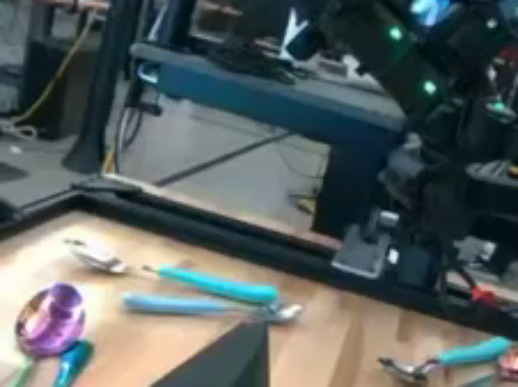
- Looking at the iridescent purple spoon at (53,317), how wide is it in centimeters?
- 4.3 centimetres.
